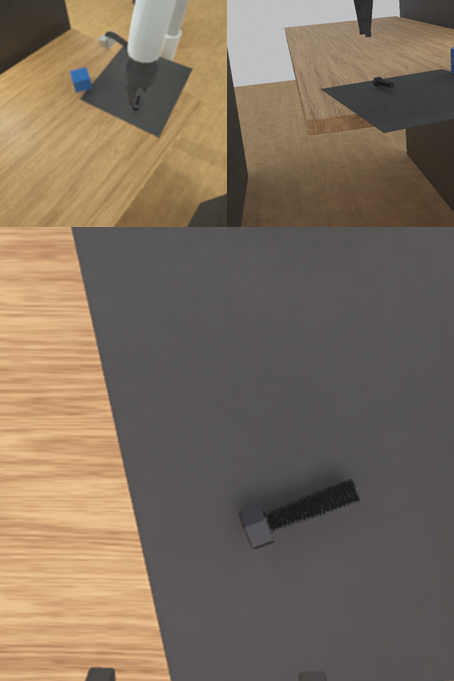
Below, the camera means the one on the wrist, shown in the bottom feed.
> please estimate depth for the bolt at [303, 508]
23.3 centimeters.
> How far off is the bolt at [303, 508] from the surface at [44, 227]?
16.9 centimeters.
> How distant is the surface at [271, 507] from the surface at [292, 644]?
7.9 centimeters.
> From the camera, how far is the surface at [268, 651]?
26.4 centimeters.
> Please verify whether the lens is less than 16 centimeters from the surface at [292, 644]. Answer yes or no.
No.
> How far back from the lens is the surface at [307, 611]?
26.0 centimeters.
